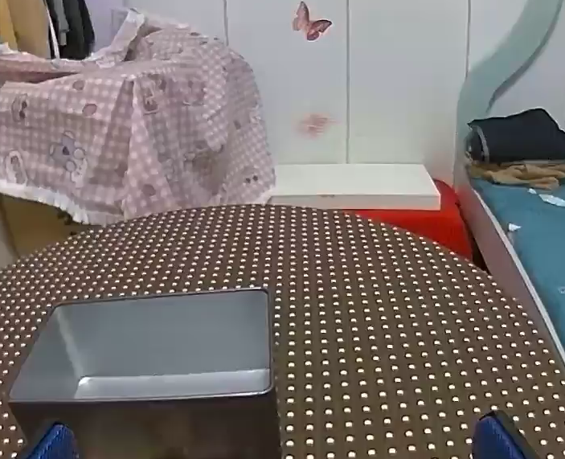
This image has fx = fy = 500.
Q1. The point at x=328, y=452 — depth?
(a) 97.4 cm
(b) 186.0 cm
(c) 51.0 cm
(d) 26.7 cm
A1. (d) 26.7 cm

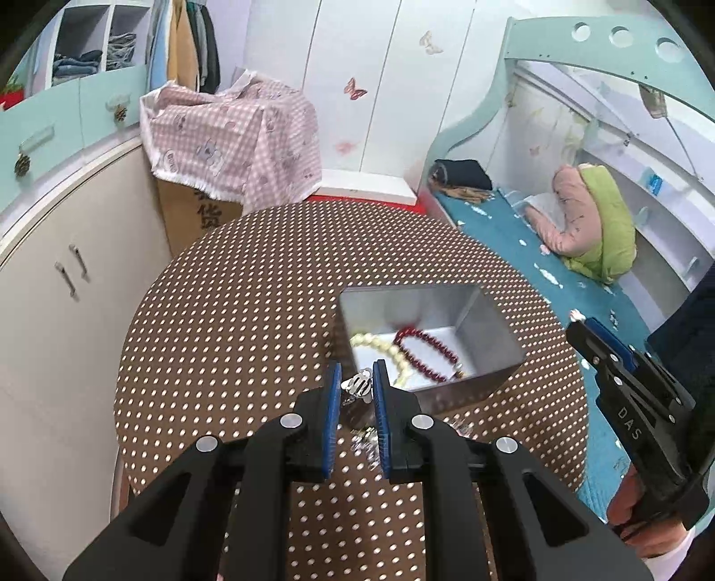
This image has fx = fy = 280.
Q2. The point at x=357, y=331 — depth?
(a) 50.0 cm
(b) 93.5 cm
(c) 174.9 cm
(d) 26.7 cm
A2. (d) 26.7 cm

